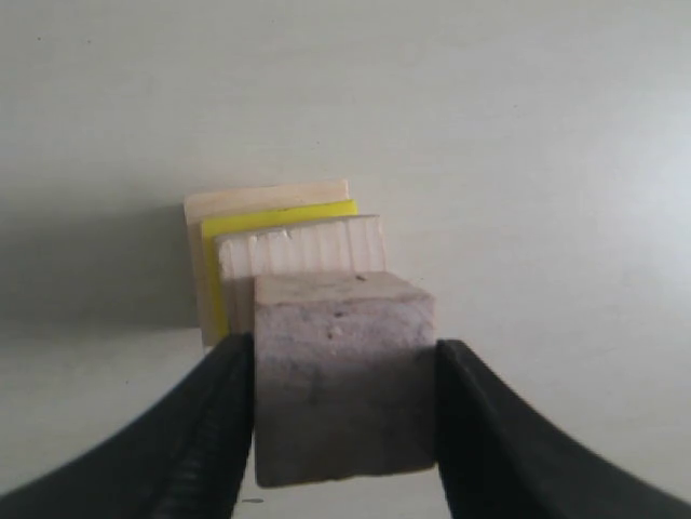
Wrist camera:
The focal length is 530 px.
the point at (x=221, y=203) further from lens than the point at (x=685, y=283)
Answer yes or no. no
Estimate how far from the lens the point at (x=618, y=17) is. 39.3 centimeters
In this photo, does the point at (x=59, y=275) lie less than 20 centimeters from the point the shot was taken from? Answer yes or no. no
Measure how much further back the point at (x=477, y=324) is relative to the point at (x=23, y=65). 7.8 centimeters
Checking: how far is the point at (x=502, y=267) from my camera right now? 37.7 centimeters
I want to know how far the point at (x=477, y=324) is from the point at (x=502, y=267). 4.4 centimeters
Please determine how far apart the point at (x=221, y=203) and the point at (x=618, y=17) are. 32.8 centimeters
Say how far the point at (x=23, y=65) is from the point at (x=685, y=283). 47.6 centimeters
